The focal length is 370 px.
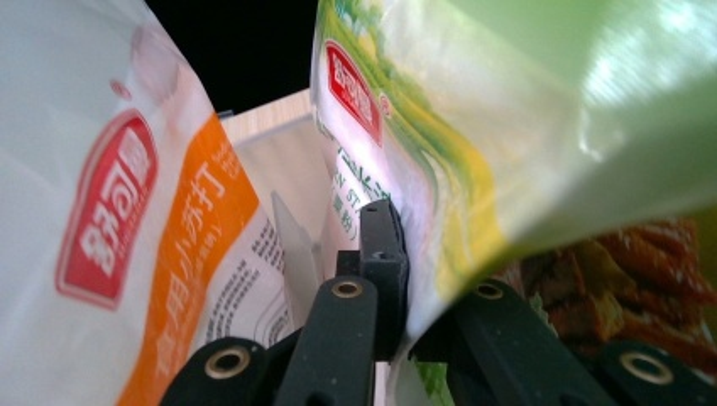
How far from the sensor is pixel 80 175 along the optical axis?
0.216ft

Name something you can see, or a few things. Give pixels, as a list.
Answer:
- crinkled film (508, 127)

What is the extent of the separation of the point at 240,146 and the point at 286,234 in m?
0.06

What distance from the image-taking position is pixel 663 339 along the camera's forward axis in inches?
4.08

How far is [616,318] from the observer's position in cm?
11.6

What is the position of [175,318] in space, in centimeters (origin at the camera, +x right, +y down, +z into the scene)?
(-5.1, 3.2, 10.2)

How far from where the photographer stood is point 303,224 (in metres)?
0.23

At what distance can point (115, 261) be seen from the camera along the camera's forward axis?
0.07 m

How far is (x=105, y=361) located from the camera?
6.8cm

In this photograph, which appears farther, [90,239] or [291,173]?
[291,173]

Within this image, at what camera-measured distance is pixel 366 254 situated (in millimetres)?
80

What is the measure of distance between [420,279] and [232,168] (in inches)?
3.64

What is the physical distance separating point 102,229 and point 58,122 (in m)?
0.02

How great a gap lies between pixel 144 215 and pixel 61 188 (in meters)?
0.03

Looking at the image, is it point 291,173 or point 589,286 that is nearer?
point 589,286

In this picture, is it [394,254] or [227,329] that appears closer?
[394,254]

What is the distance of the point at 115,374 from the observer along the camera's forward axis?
0.07 meters

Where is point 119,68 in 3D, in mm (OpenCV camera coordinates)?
(-58, -33, 89)
